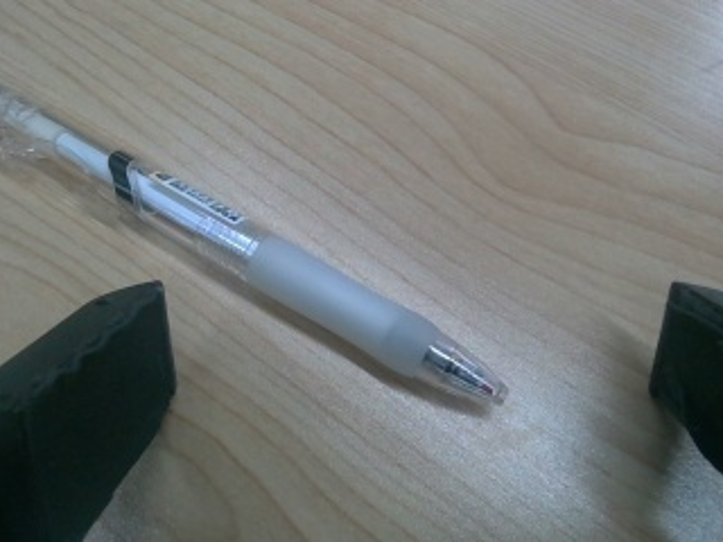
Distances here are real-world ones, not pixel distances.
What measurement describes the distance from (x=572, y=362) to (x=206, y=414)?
0.073 m

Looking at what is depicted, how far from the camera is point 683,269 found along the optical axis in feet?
0.349

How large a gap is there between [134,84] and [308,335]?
3.47 inches

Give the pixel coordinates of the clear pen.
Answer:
(227,238)

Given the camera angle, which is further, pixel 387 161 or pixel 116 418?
pixel 387 161

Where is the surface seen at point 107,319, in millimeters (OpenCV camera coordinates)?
(-36, 7, 70)

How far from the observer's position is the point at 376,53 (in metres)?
0.138

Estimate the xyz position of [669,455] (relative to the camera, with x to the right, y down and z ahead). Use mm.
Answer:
(57, 34, 90)

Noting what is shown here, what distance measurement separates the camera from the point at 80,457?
62 millimetres

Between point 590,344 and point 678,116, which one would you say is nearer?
point 590,344

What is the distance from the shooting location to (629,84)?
131mm

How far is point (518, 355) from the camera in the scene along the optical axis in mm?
98

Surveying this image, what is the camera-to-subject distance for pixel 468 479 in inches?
3.47

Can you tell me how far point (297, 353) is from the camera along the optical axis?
0.099 meters

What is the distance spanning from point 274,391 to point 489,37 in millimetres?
115

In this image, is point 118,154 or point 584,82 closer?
point 118,154

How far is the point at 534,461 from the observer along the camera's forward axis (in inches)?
3.52
